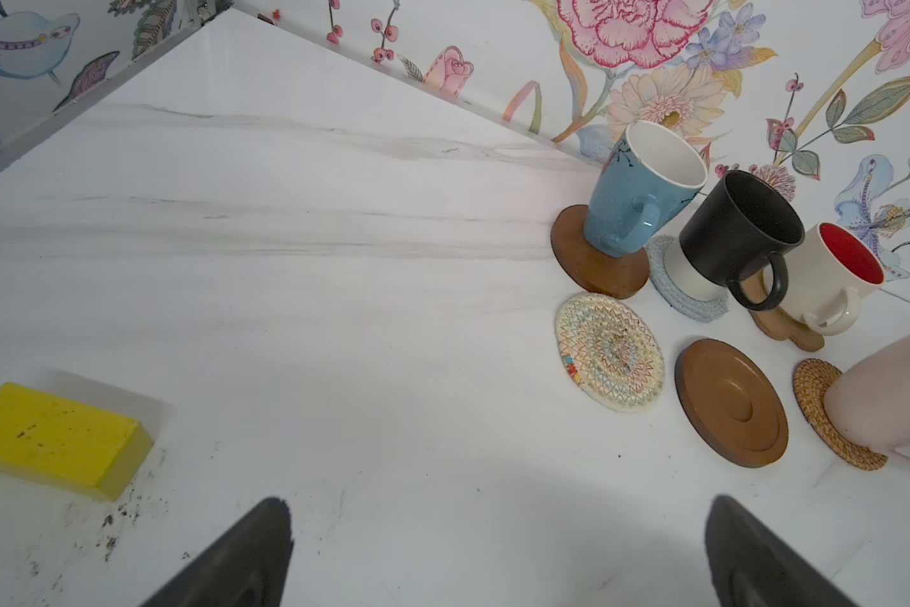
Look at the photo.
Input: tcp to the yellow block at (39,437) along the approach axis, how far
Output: 7.9 centimeters
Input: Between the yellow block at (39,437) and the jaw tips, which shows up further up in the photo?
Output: The yellow block at (39,437)
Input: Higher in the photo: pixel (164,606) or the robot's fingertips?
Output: The robot's fingertips
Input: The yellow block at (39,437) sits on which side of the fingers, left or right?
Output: Left
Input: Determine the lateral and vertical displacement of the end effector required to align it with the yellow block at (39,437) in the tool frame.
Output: Left 20.5 centimeters and down 5.7 centimeters
